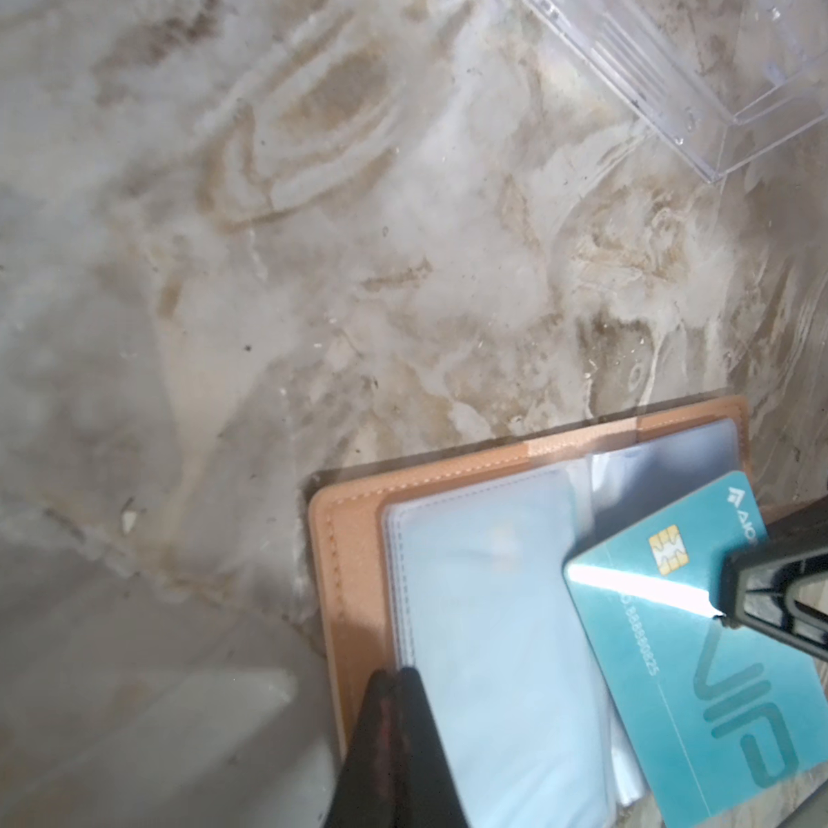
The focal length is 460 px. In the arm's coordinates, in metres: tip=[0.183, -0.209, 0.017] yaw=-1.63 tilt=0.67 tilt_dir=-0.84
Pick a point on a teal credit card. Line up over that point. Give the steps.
Teal credit card: pixel (721, 702)
Spot straight below the gripper: (366, 681)
Gap right in the picture ≈ 0.098 m
Gap up in the picture ≈ -0.019 m
Picture right, in the arm's axes = (cos(yaw), sin(yaw)) = (cos(-1.63), sin(-1.63)) = (-0.059, -0.998)
Picture up, in the arm's axes = (-sin(yaw), cos(yaw)) = (0.998, -0.059)
Move = gap right · picture right + gap up · picture up = 0.098 · (-0.059, -0.998) + (-0.019) · (0.998, -0.059) = (-0.025, -0.097) m
Target = tip + move = (0.183, -0.209) + (-0.025, -0.097) = (0.158, -0.306) m
Distance to move = √((-0.025)² + (-0.097)²) = 0.100 m
Lined up to begin with (within 0.02 m)? 0.100 ≥ 0.02, so no
